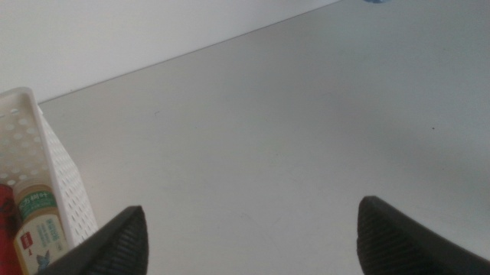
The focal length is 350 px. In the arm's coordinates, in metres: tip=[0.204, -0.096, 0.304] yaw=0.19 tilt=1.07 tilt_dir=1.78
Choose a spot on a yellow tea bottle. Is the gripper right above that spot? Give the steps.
Yellow tea bottle: at (38, 230)
Where the gripper would land: below the picture
Offset right in the picture ≈ -0.235 m
Offset up in the picture ≈ 0.114 m
Picture right, in the arm's axes = (cos(yaw), sin(yaw)) = (cos(0.19), sin(0.19)) = (0.982, 0.189)
Picture up, in the arm's axes = (-sin(yaw), cos(yaw)) = (-0.189, 0.982)
Move = offset right × picture right + offset up × picture up = -0.235 × (0.982, 0.189) + 0.114 × (-0.189, 0.982) = (-0.252, 0.068) m
Goal = tip + move = (0.204, -0.096) + (-0.252, 0.068) = (-0.048, -0.028) m
Length of the move = √((-0.252)² + 0.068²) = 0.261 m
Lined up (within 0.02 m)? 0.261 ≥ 0.02, so no
